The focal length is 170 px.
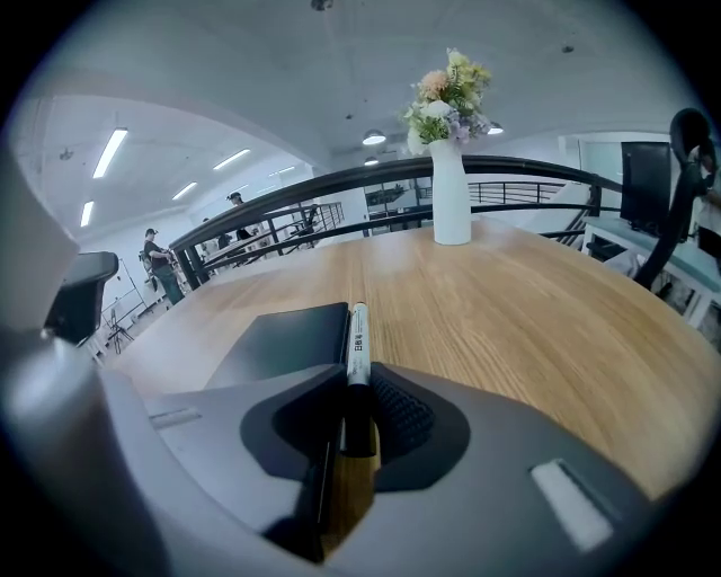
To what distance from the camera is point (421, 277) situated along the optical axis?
0.881 ft

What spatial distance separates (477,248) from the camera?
0.325m

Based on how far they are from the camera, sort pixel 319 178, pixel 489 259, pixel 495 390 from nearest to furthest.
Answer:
1. pixel 495 390
2. pixel 489 259
3. pixel 319 178

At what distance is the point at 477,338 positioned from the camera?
141 mm

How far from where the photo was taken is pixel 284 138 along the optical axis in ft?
7.012

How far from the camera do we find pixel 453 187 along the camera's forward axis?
0.322m

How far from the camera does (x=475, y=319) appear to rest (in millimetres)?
162

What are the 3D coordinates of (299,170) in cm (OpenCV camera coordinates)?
(-173.9, -313.6, 416.5)

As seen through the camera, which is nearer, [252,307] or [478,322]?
[478,322]

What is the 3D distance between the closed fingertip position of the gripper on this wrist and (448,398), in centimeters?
6.7

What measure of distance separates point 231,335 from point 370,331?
0.222 m

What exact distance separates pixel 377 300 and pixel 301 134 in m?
3.944

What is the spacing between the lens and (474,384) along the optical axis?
0.104m

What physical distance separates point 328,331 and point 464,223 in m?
0.375

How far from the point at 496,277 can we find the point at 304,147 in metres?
4.154

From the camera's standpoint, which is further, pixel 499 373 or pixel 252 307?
pixel 252 307

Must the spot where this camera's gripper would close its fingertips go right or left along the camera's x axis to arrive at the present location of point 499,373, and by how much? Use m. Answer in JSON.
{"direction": "right", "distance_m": 0.118}

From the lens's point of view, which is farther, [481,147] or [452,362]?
[481,147]

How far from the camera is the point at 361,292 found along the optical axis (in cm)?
26.7

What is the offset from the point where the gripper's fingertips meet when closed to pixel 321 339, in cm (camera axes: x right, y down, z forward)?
(-3.3, 0.7, 6.1)

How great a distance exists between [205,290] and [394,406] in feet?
2.362

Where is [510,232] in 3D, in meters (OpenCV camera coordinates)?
(0.424, -0.137, 0.377)

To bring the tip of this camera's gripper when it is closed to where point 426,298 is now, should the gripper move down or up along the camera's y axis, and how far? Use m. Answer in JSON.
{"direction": "up", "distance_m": 0.031}

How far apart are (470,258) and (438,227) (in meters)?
0.129

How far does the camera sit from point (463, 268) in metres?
0.264

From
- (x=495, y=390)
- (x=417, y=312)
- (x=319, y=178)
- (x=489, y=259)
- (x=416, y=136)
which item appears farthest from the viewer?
(x=319, y=178)

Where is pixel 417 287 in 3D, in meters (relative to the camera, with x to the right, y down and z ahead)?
(0.084, 0.010, 0.244)
